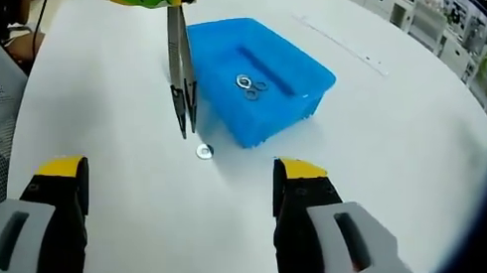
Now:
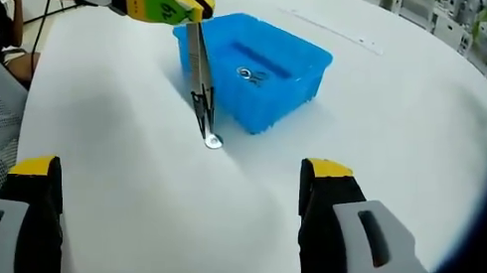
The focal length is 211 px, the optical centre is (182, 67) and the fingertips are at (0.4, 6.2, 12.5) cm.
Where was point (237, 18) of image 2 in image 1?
[245, 23]
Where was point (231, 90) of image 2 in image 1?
[227, 99]
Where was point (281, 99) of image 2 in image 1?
[278, 114]
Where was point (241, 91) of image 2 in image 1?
[237, 101]
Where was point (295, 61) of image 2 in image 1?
[297, 75]
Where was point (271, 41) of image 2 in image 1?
[276, 51]
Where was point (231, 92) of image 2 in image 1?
[227, 101]
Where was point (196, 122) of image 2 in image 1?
[176, 121]
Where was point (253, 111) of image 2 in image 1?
[249, 124]
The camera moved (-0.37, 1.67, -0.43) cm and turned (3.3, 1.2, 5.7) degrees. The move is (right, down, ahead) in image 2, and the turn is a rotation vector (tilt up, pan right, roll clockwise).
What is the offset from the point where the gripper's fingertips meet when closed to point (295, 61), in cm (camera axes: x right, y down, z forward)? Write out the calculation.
Match in image 1: (297, 75)
Lens distortion: significant, but it mostly cancels in the depth
With the camera's turn undone = (297, 75) rotated by (-3.3, -1.2, -5.7) degrees = (292, 76)
Shift in y = 76 - 61 = 15 px
Pixels from centre = 76 - 67 = 9 px
Depth = (focal length * move down - pixels from centre * move ahead) / shift = (211 * 1.67 - 9 * (-0.43)) / 15 = (352.37 - (-3.87)) / 15 = 356.24 / 15 = 23.7 cm
Right of the camera: about 14.2 cm
Down from the camera: about -0.8 cm
Offset = (right, down, depth) - fingertips = (14.2, -0.8, 23.7) - (0.4, 6.2, 12.5) = (13.8, -7.0, 11.2) cm
Is that point where the fingertips would close? no
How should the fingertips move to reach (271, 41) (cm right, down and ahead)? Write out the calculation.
Match in image 1: (276, 51)
Lens distortion: small
With the camera's turn undone = (276, 51) rotated by (-3.3, -1.2, -5.7) degrees = (269, 54)
Shift in y = 54 - 41 = 13 px
Pixels from centre = 54 - 67 = -13 px
Depth = (focal length * move down - pixels from centre * move ahead) / shift = (211 * 1.67 - (-13) * (-0.43)) / 13 = (352.37 - 5.59) / 13 = 346.78 / 13 = 26.7 cm
Right of the camera: about 12.1 cm
Down from the camera: about -3.5 cm
Offset = (right, down, depth) - fingertips = (12.1, -3.5, 26.7) - (0.4, 6.2, 12.5) = (11.7, -9.7, 14.2) cm
Is that point where the fingertips would close? no
